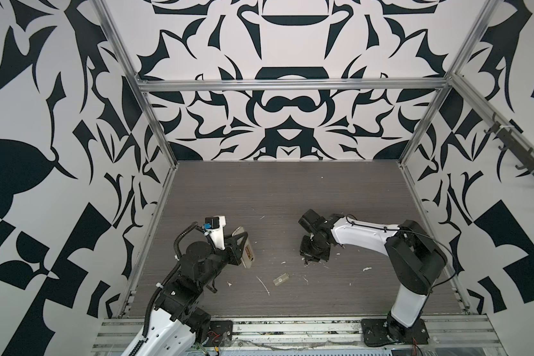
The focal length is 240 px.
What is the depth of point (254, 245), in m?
0.951
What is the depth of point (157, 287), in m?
0.568
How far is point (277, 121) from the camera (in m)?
1.096
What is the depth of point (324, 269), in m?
0.890
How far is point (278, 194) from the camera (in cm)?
110.3
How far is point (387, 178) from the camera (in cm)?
119.4
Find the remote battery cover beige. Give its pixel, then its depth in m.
(285, 277), 0.866 m
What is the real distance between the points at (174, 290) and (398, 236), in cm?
51.5
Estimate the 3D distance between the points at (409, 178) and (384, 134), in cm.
27.1
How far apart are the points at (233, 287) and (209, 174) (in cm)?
60.6
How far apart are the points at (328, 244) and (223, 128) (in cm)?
70.8
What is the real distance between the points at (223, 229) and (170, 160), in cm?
73.2
